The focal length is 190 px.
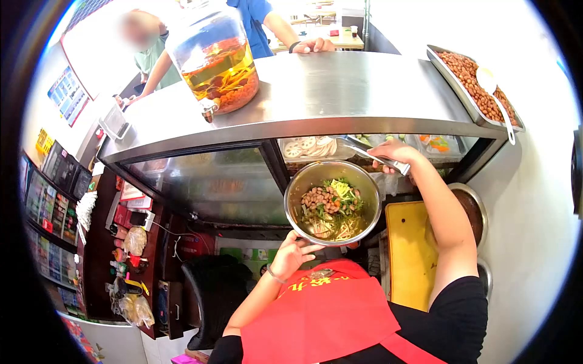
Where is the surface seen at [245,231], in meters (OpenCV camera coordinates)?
(-0.392, 0.399, 1.189)

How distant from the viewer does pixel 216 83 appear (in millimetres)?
366

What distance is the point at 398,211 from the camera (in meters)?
0.66

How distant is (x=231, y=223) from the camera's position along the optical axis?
3.766 feet

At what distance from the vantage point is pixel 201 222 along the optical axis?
3.586ft

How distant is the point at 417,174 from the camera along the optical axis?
33.2 centimetres

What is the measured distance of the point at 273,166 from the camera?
463 millimetres

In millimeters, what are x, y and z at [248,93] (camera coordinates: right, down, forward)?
(-107, -156, 330)

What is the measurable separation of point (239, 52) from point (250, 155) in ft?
1.26

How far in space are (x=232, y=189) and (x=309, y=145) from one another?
47.1 cm

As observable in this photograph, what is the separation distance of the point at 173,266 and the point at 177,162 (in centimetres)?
62.7

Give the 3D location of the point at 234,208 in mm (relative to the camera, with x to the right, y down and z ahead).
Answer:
(-403, 207, 1024)

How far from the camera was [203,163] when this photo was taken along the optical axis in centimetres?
62.6

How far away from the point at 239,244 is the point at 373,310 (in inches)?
53.91

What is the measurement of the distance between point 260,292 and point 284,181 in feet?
1.00

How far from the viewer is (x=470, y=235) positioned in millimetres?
234

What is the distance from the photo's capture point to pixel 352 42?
1.52m
